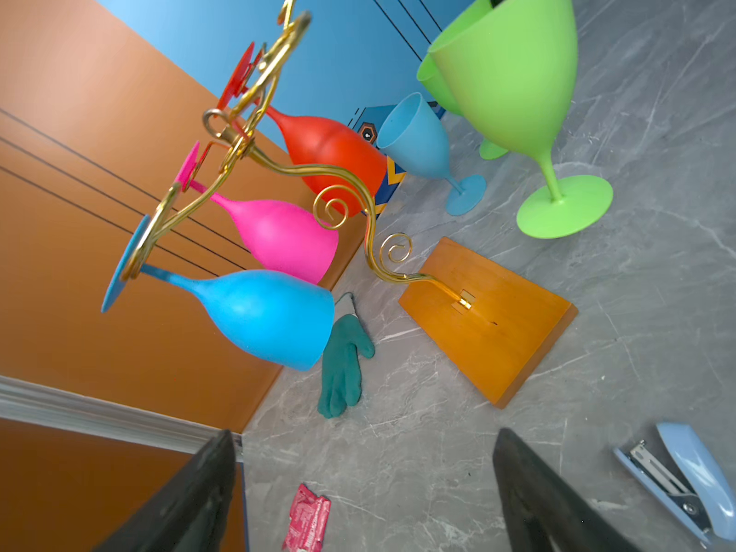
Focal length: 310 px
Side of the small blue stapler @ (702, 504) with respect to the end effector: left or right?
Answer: Right
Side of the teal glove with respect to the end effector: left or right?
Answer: Left
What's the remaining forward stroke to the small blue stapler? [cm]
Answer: Around 4.4 centimeters
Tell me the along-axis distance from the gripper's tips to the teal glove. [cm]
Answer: Around 37.0 centimeters
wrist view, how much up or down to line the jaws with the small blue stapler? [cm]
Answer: Down by 11.5 centimeters
